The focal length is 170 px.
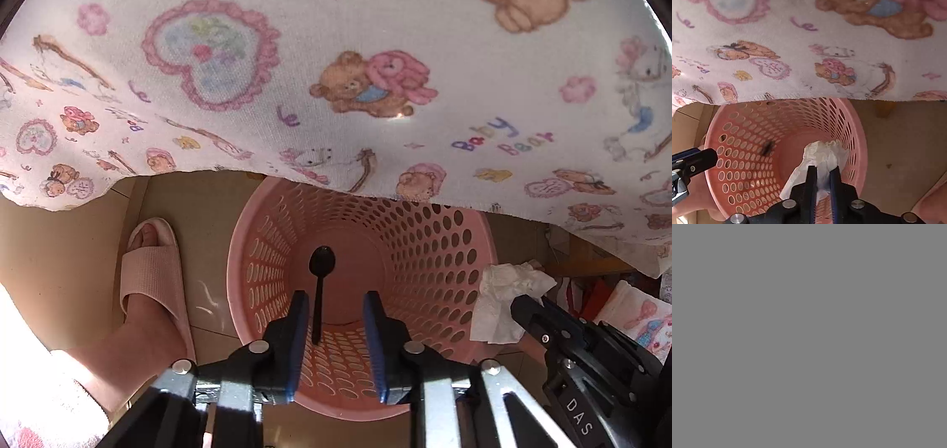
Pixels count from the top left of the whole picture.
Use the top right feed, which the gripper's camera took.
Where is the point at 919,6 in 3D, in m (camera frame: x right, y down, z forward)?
(0.025, -0.026, 0.028)

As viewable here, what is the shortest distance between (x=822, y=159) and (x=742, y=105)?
8.00 inches

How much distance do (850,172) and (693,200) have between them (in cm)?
38.9

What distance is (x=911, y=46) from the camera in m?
0.043

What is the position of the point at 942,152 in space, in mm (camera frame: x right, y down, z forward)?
(341, 97, 331)

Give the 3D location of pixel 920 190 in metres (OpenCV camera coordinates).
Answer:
(0.270, 0.188, 0.318)

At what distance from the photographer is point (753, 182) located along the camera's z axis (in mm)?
304

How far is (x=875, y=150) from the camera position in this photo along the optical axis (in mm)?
379

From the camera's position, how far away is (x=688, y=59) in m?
0.090

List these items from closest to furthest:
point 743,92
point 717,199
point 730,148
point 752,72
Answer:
point 752,72, point 743,92, point 717,199, point 730,148

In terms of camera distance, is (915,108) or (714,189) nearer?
(714,189)

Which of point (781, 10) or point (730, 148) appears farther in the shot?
point (730, 148)

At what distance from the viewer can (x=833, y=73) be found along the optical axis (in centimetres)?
8.8

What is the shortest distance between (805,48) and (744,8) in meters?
0.032

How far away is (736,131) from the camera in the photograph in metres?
0.287

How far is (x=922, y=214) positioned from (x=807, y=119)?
35.4cm

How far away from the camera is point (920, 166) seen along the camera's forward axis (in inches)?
13.31

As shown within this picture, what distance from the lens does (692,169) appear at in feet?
0.366

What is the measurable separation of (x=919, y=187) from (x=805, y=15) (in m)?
0.439

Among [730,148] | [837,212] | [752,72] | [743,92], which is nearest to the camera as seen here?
[837,212]

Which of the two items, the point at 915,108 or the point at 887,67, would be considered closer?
the point at 887,67

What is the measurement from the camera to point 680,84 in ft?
0.436

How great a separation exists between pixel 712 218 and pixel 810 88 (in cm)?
57.3
